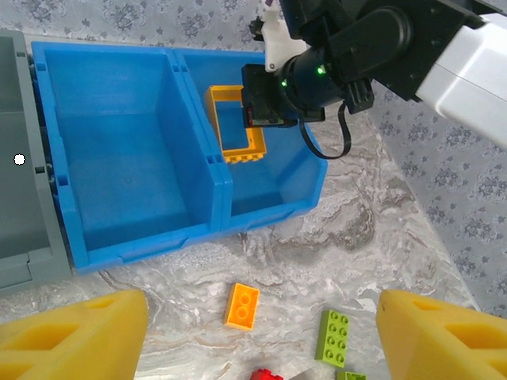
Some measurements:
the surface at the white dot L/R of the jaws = Left
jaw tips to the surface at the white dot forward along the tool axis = 27.5 cm
